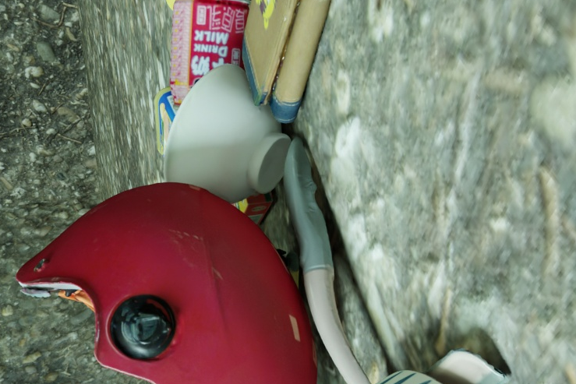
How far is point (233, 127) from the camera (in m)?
0.534
